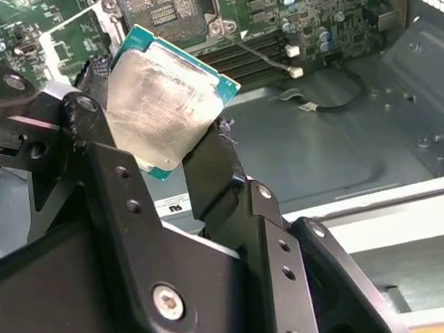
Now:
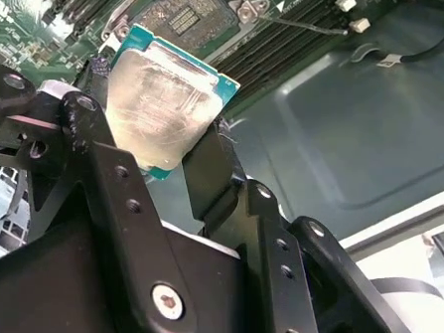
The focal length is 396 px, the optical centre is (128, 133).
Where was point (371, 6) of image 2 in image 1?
[308, 61]
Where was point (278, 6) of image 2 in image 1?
[241, 33]
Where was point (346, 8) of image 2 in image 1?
[291, 54]
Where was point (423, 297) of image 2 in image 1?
hidden
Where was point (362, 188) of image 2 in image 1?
hidden
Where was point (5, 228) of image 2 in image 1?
out of view
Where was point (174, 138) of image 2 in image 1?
moved
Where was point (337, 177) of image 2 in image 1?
hidden
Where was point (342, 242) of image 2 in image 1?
hidden
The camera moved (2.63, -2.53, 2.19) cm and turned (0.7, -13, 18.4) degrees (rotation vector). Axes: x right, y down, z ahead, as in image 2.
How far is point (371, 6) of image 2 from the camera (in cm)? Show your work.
Match in image 1: (308, 61)
Lens distortion: too large to triangulate
Depth ≈ 26.7 cm
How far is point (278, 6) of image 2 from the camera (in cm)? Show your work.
Match in image 1: (241, 33)
Lens distortion: small
Without the rotation = (241, 33) rotated by (-0.7, 13, -18.4) degrees = (303, -18)
Disparity in x = 303 − 278 = 25 px
Pixels from centre = 303 − 128 = 175 px
Depth = (focal length × move right − pixels from centre × move ahead) / disparity = (396 × 2.63 − 175 × 2.19) / 25 = (1041.48 − 383.25) / 25 = 658.23 / 25 = 26.3 cm
